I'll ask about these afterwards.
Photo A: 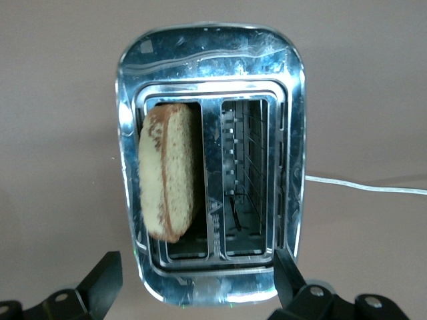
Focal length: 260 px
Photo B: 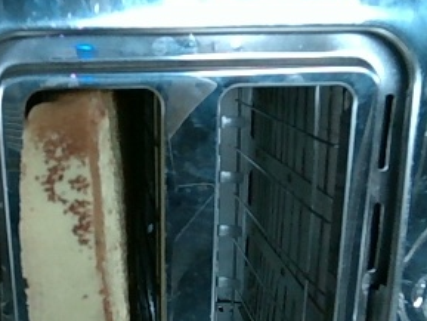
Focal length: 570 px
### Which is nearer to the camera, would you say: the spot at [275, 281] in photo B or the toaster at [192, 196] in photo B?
The toaster at [192, 196] in photo B.

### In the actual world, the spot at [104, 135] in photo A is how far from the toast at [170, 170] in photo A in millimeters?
Around 244 mm.

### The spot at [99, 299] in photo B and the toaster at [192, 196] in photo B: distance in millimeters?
Around 46 mm.

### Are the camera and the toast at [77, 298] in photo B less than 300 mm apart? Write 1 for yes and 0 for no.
1

